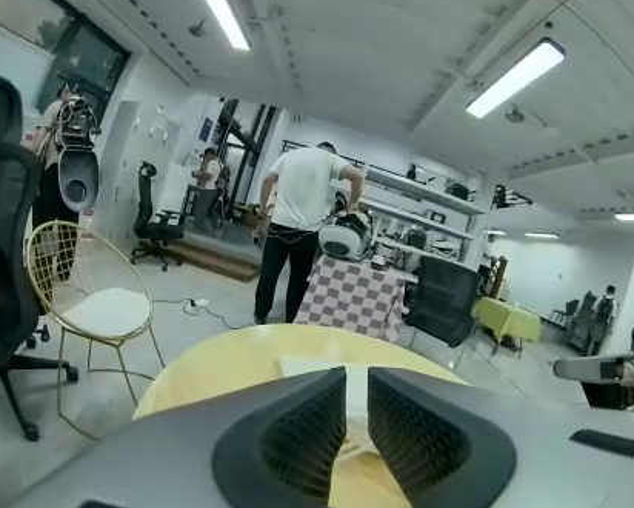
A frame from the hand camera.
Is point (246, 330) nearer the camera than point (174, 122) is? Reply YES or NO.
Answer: YES
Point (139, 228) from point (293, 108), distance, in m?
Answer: approximately 2.88 meters
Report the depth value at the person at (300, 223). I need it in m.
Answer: approximately 1.87 meters
